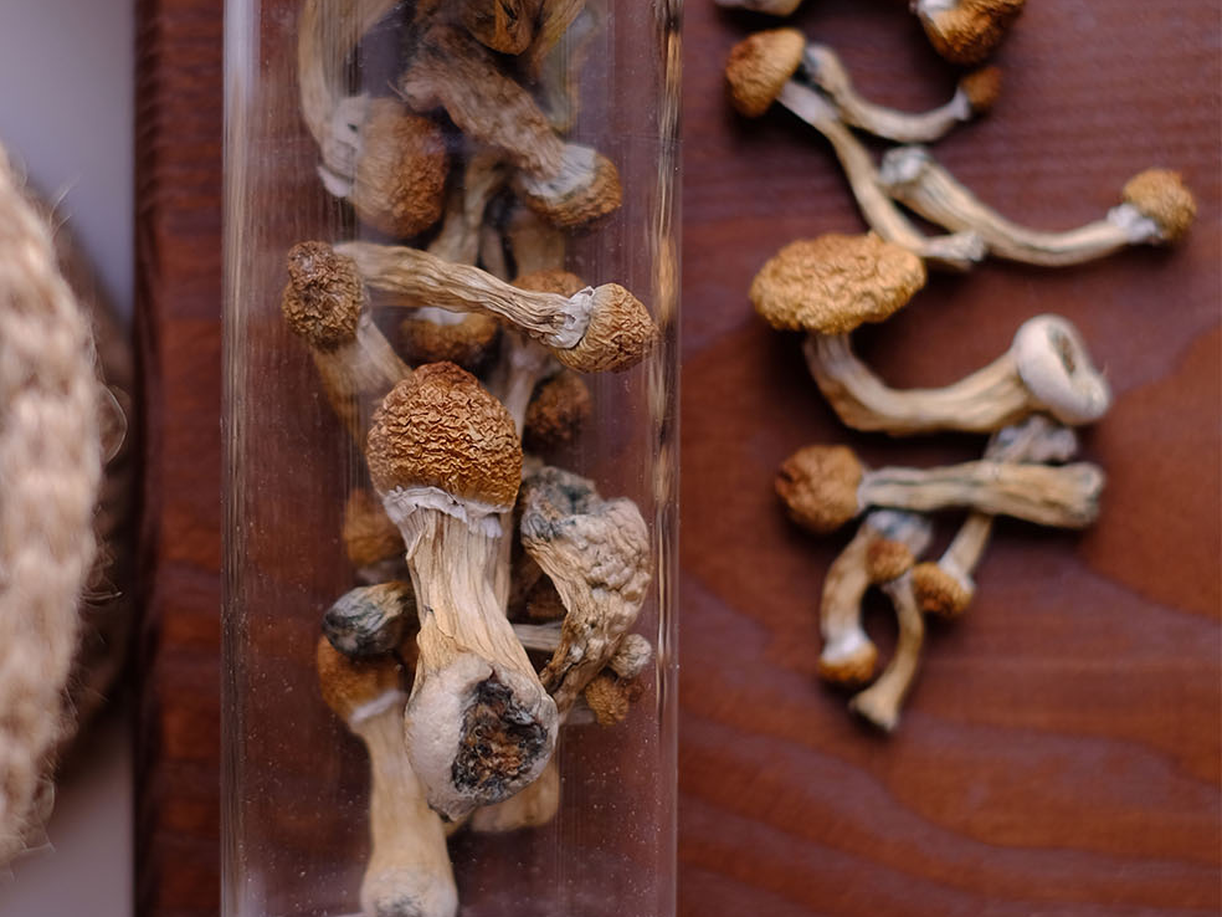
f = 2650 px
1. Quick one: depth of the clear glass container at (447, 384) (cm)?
The clear glass container at (447, 384) sits about 28.5 cm away.
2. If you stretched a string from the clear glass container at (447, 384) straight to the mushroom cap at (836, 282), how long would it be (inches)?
Straight line: 2.1 in.
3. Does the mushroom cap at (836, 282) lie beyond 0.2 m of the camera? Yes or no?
yes
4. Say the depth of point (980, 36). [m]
Around 0.313 m.
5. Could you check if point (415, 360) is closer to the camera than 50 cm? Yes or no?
yes
